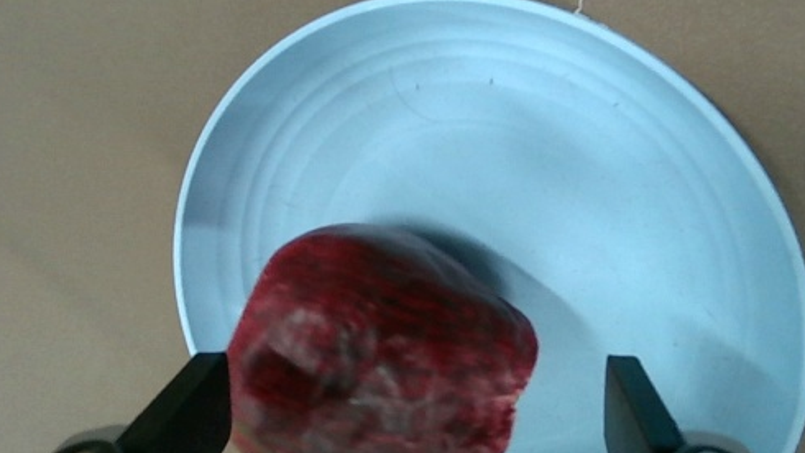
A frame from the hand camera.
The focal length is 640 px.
- Sideways distance, fingertips to the apple located at (x=383, y=355)? Measure in millimeters.
- Left 6 mm
- Tell me whether the jaws would still fall short of the light blue plate located at (x=648, y=194) once pushed 10 mm along their axis. Write 1 for yes and 0 for no.
- 1
- How far should the hand move laterally to line up with the light blue plate located at (x=648, y=194)? Measure in millimeters.
- Right 65 mm
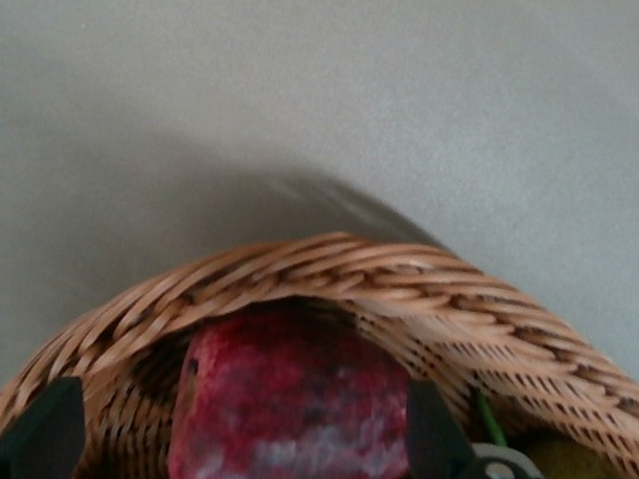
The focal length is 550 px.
- Sideways distance, fingertips to the dark red apple located at (x=289, y=417)? Measure in millimeters.
- Right 13 mm
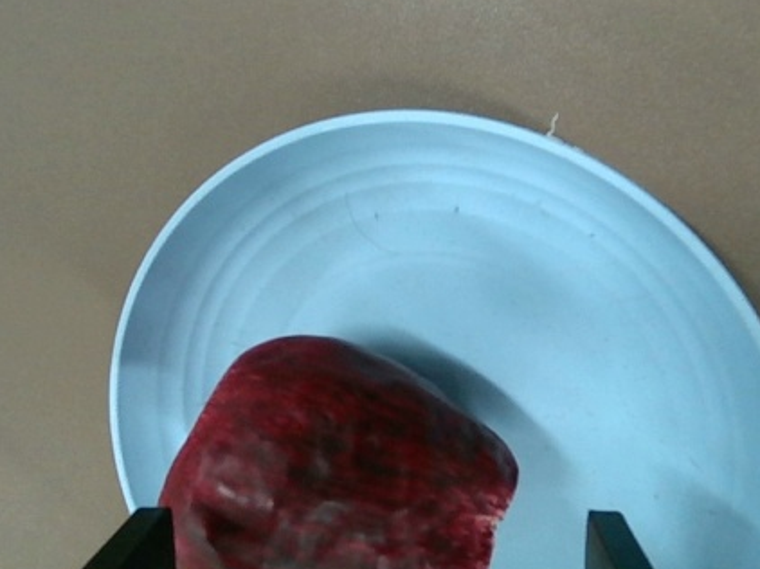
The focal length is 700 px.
- Sideways distance, fingertips to the blue plate located at (x=633, y=316)? Measure in millimeters.
- Right 65 mm
